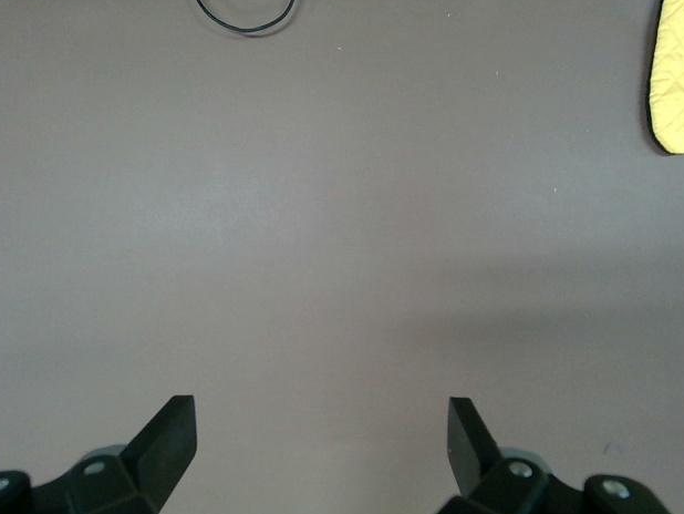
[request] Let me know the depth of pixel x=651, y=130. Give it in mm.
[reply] 578
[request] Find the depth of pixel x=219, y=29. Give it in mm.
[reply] 601
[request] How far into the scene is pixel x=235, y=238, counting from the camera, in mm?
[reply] 612
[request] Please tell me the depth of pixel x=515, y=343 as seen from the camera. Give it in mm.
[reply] 600
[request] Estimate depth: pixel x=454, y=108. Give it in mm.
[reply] 591
